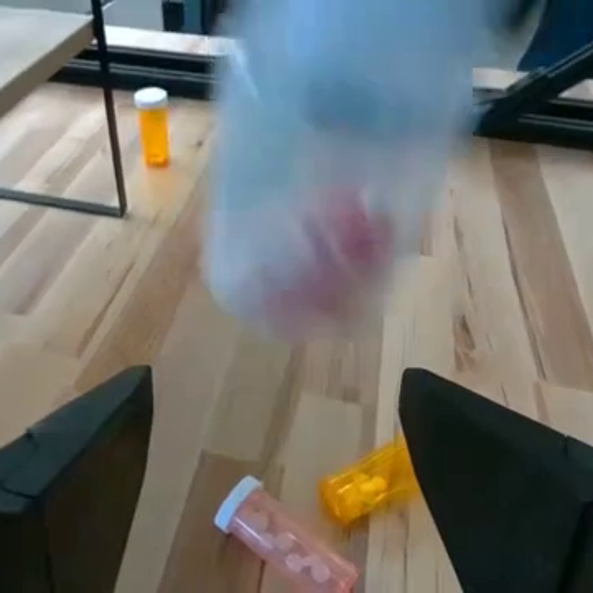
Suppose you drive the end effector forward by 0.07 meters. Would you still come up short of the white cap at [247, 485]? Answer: yes
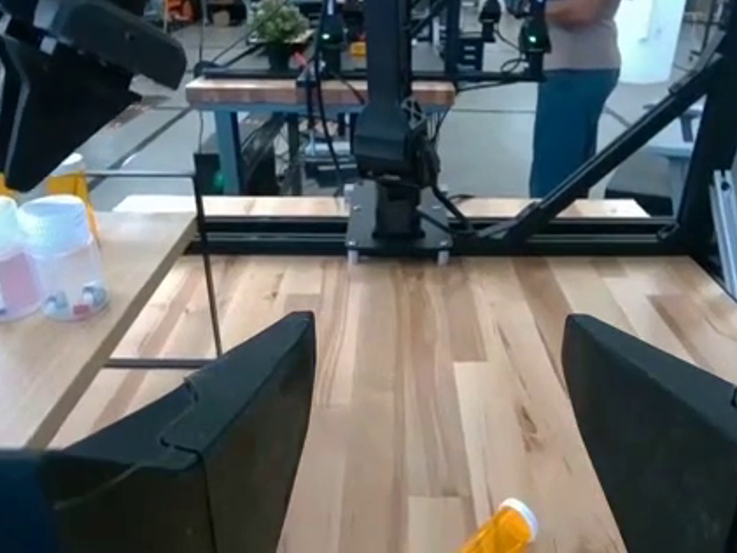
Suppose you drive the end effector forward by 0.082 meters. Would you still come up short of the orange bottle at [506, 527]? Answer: yes
